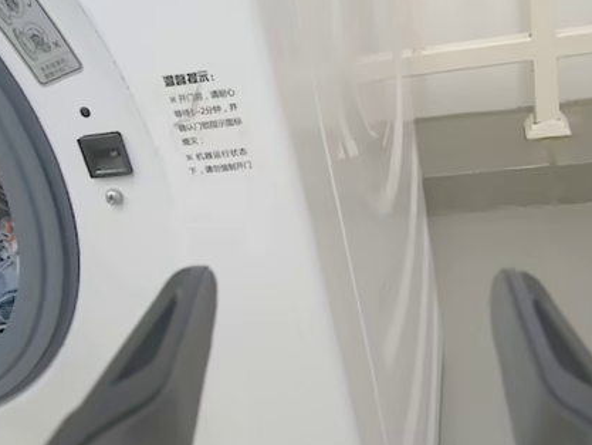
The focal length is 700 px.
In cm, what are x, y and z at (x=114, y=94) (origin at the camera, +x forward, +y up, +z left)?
(32.4, 5.8, 8.3)

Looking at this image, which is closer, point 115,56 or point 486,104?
point 115,56

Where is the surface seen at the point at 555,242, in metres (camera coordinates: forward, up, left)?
(1.042, -0.031, -0.397)

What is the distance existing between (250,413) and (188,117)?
17.0 cm

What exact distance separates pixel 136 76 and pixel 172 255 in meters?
0.101

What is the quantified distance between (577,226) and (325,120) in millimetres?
843

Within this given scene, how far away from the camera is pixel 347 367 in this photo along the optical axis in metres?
0.357

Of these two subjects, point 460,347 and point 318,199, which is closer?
point 318,199

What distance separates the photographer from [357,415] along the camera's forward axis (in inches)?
14.67

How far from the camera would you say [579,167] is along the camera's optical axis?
1098mm

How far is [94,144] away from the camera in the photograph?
0.339 m

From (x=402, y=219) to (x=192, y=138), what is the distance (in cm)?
31.8

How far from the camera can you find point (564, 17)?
46.08 inches

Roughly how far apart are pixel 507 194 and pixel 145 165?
3.017 feet

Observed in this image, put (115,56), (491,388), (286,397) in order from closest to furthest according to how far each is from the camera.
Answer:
(115,56) < (286,397) < (491,388)

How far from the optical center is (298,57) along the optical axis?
0.309m

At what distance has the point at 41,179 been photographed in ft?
1.165

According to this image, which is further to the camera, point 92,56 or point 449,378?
point 449,378

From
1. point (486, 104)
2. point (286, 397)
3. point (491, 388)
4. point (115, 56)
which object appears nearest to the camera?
point (115, 56)

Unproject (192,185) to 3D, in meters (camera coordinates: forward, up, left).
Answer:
(0.317, 0.016, 0.047)

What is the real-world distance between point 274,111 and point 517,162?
0.926m

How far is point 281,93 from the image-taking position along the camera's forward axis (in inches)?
11.49

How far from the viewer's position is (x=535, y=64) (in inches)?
46.15
